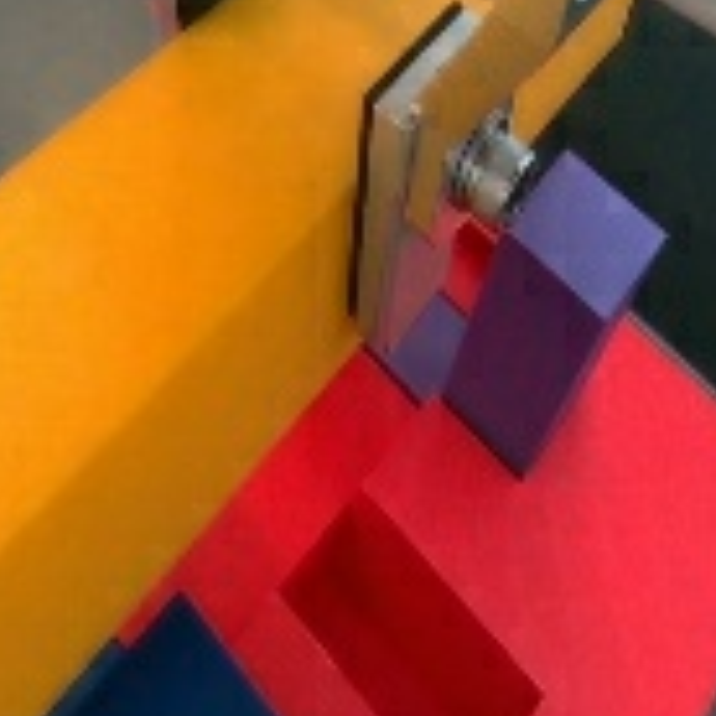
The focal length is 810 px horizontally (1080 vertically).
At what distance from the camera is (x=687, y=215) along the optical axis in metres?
0.320

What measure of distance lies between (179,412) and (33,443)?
0.064 ft

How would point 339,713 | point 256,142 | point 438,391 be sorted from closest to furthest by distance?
point 256,142
point 339,713
point 438,391

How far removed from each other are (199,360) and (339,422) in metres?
0.144

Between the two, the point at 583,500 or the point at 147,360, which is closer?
the point at 147,360

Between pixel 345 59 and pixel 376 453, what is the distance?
12.6 cm

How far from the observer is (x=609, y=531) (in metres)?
0.233

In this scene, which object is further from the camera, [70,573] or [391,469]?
[391,469]

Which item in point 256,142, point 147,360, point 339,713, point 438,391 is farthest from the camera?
point 438,391

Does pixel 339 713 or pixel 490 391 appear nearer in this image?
pixel 339 713

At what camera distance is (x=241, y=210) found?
112 millimetres

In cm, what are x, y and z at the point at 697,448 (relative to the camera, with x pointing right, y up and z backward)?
(9.9, -2.0, -25.2)

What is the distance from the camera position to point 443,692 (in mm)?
246

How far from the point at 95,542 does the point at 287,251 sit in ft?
0.126

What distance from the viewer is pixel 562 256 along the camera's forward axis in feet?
0.656

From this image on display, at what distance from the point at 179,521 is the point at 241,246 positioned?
3.3cm

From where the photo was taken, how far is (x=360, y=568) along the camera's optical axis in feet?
0.809

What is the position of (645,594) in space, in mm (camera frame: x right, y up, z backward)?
(77, -48, -227)

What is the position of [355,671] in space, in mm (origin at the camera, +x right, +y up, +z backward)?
(-1, -73, -253)

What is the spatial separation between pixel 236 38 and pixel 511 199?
0.049 metres

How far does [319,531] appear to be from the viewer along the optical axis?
0.228 meters

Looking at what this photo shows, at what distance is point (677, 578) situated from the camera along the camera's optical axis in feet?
0.755

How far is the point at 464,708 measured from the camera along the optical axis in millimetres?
242
